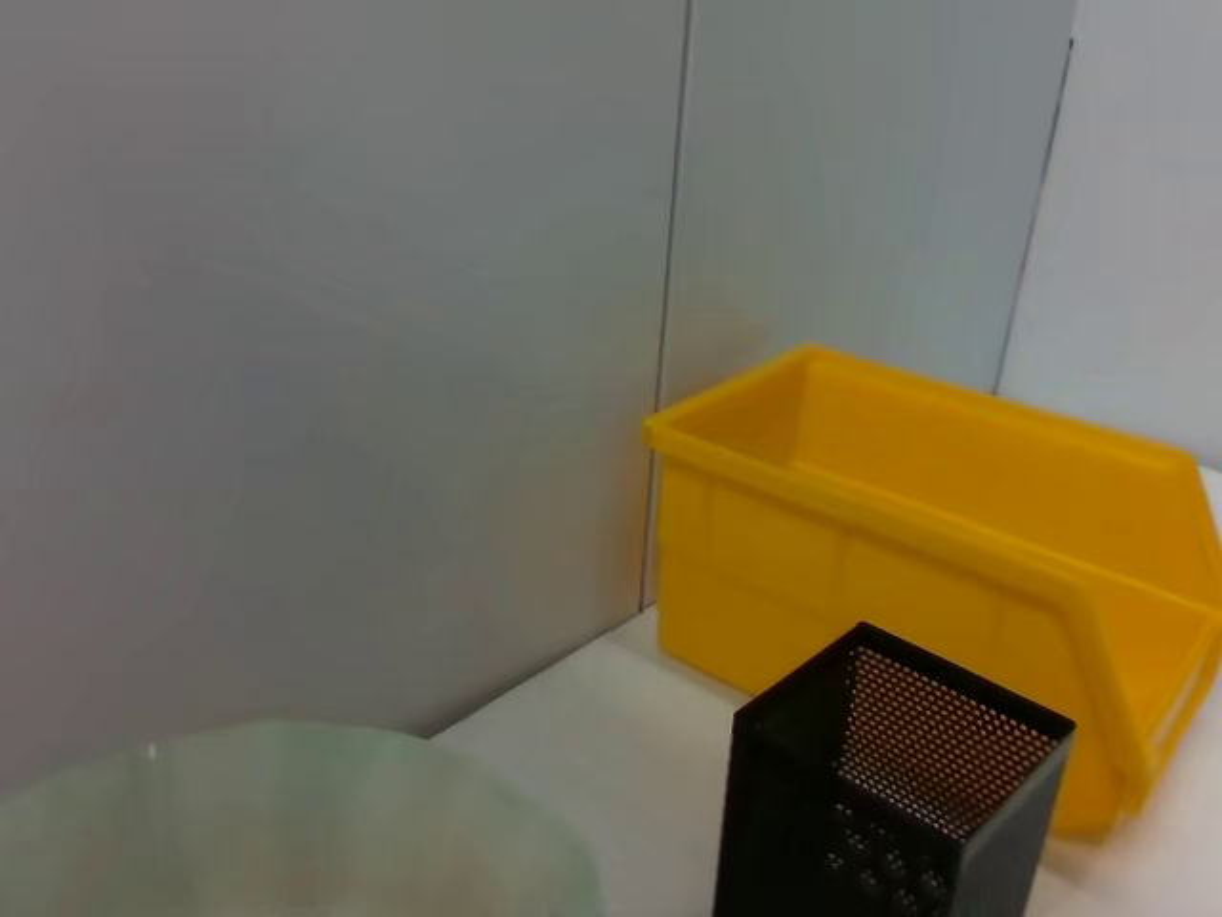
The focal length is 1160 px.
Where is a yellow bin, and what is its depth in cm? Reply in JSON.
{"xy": [917, 497], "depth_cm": 57.2}
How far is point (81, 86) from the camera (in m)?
0.301
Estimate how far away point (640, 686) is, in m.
0.520
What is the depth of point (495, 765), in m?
0.466
